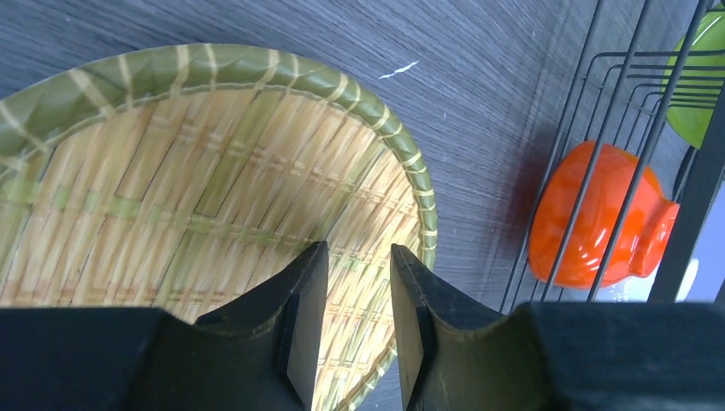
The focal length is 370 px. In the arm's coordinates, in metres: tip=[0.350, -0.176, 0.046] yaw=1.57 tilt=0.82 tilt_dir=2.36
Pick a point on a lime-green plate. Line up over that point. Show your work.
Lime-green plate: pixel (689, 122)
Going straight down, the gripper lands at: (345, 246)
Error right in the picture: about 0.360 m
Error up in the picture: about 0.030 m
Picture right, in the arm's axes = (cos(yaw), sin(yaw)) = (cos(1.57), sin(1.57)) = (0.001, 1.000)
Picture up, in the arm's axes = (-sin(yaw), cos(yaw)) = (-1.000, 0.001)
Move = error right * picture right + error up * picture up = 0.360 * (0.001, 1.000) + 0.030 * (-1.000, 0.001) = (-0.030, 0.360) m
Goal = tip + move = (0.350, -0.176) + (-0.030, 0.360) = (0.320, 0.184) m
Distance to move = sqrt((-0.030)^2 + 0.360^2) = 0.361 m
Lined up to begin with (within 0.02 m)? 0.361 >= 0.02, so no
